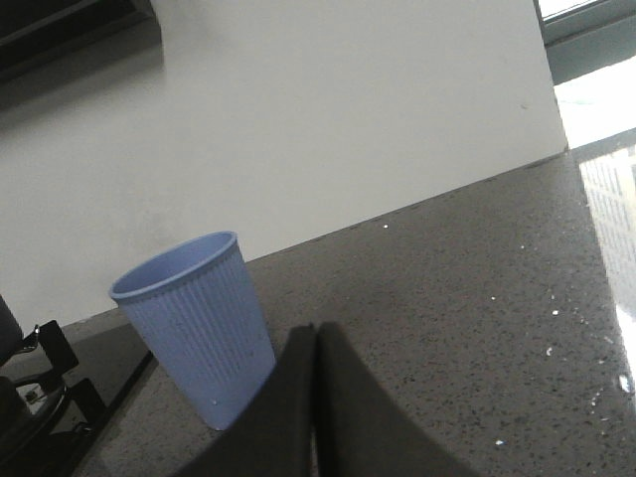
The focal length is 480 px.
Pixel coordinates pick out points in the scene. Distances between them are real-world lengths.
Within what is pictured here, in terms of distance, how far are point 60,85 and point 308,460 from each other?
2.080ft

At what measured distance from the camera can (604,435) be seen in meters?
0.20

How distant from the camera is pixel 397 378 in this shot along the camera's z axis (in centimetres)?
28.8

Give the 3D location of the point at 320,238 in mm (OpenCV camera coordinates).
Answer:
(-2, 12, 617)

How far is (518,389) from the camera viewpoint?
0.24 metres

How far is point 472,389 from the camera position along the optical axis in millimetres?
256

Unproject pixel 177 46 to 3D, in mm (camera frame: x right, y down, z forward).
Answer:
(-166, -209, 564)

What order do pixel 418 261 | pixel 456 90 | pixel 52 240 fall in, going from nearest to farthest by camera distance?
1. pixel 418 261
2. pixel 456 90
3. pixel 52 240

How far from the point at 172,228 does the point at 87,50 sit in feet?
0.75

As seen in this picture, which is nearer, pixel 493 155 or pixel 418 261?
pixel 418 261

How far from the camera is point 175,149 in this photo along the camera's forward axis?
602 mm

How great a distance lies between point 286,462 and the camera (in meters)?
0.06

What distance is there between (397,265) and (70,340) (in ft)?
1.39

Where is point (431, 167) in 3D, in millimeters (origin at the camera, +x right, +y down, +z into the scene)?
(135, -75, 599)

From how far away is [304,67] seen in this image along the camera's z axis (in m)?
0.57

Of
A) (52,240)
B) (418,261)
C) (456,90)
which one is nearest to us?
(418,261)

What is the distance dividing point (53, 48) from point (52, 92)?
8.4 centimetres

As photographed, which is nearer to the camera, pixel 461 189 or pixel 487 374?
pixel 487 374

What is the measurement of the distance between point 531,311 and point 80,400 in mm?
364

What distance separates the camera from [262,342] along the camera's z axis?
1.009ft

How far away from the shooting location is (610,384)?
22.5cm

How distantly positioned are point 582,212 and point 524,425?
0.840 ft
